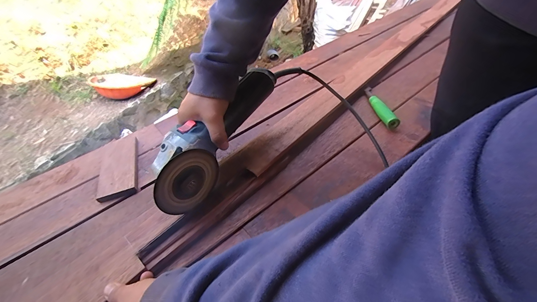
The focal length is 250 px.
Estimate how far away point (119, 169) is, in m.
0.49
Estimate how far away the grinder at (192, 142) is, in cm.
41.4
